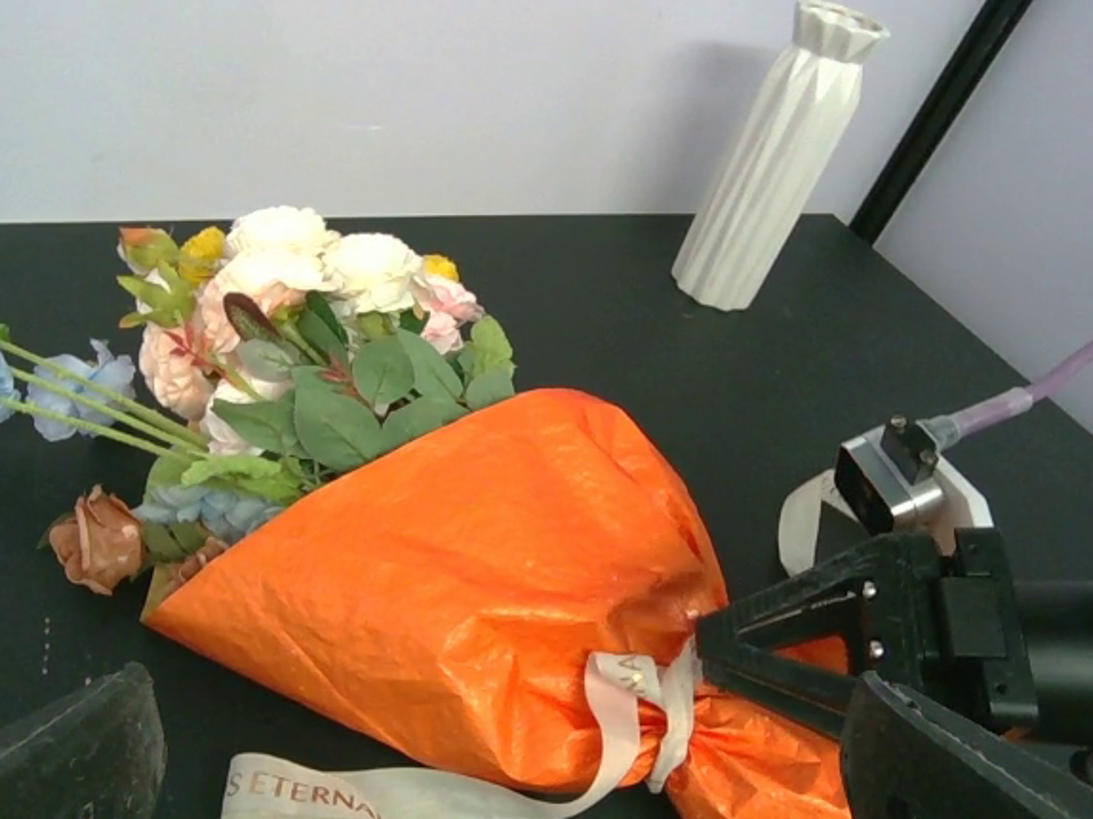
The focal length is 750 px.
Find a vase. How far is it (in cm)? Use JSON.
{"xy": [783, 147], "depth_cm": 58.1}
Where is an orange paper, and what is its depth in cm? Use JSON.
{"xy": [431, 600], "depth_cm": 31.1}
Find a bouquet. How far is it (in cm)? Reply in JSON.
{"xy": [465, 566], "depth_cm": 32.3}
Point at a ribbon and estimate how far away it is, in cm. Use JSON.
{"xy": [275, 795], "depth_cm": 31.7}
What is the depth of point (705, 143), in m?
0.751
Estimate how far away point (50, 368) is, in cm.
38.4
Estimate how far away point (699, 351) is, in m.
0.633
